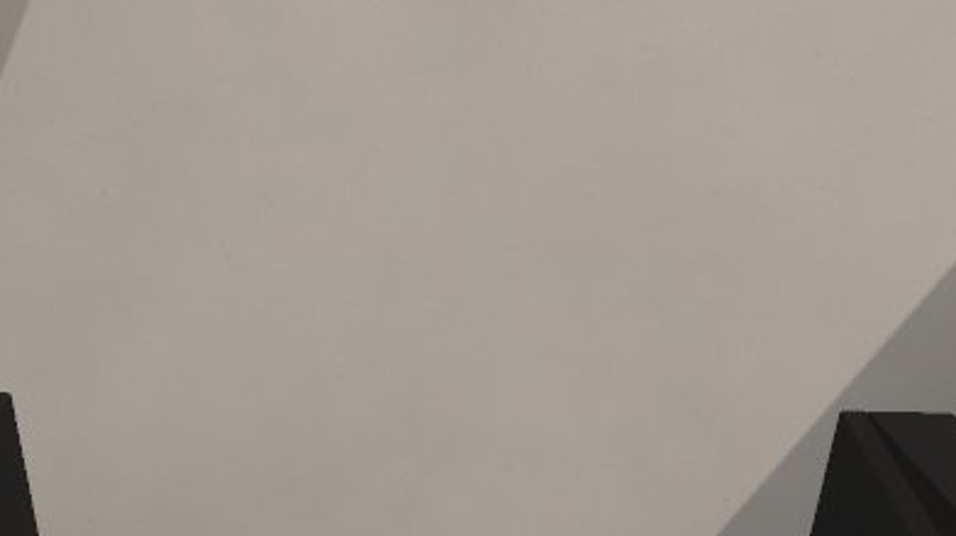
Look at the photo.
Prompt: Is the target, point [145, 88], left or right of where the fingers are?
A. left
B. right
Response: A

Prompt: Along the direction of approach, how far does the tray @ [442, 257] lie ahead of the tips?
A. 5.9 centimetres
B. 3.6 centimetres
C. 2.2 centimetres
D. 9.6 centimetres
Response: D

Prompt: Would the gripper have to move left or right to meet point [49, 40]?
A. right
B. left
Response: B

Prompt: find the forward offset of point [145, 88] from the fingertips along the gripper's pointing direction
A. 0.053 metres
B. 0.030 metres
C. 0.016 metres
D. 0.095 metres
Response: D

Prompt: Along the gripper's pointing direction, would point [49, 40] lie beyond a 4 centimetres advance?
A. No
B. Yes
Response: B

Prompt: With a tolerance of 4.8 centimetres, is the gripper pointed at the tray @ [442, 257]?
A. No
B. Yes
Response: B

